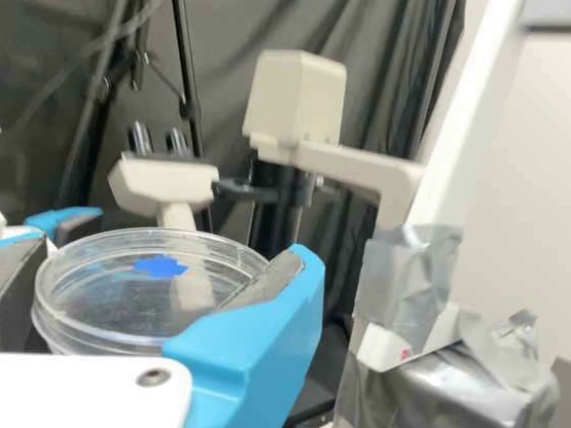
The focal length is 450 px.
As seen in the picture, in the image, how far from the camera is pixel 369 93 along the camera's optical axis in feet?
3.842

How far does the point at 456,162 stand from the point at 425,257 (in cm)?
6.2

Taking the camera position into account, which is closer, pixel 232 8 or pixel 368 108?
pixel 232 8

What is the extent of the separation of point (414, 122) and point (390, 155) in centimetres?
10.9

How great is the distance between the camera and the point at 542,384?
26.9 cm

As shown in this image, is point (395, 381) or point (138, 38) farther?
point (138, 38)

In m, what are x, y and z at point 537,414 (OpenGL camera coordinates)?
(0.148, -0.118, -0.262)

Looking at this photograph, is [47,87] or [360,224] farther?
[360,224]

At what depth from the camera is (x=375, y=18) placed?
1100 mm

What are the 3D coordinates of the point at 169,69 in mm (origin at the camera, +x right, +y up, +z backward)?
(-214, 268, -840)

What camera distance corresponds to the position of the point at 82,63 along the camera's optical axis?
29.47 inches

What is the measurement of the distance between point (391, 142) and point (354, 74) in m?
0.228

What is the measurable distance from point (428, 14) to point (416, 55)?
4.05 inches

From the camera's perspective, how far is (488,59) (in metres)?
0.274

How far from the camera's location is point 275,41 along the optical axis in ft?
3.200

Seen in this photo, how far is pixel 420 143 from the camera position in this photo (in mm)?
1191

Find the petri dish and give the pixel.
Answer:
(141,300)

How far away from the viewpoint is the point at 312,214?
1.200 meters
